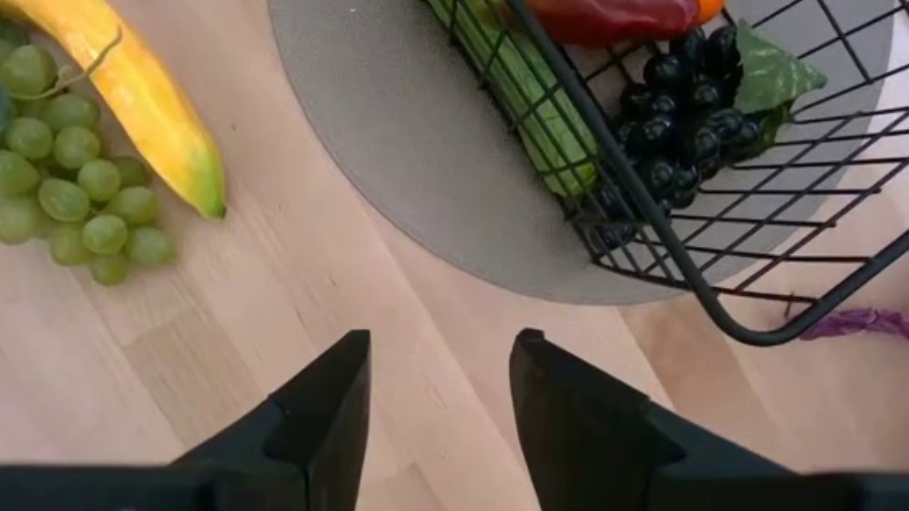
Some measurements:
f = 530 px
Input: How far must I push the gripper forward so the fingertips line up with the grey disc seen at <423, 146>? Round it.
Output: 19 cm
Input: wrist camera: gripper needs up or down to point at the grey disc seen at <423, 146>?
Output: up
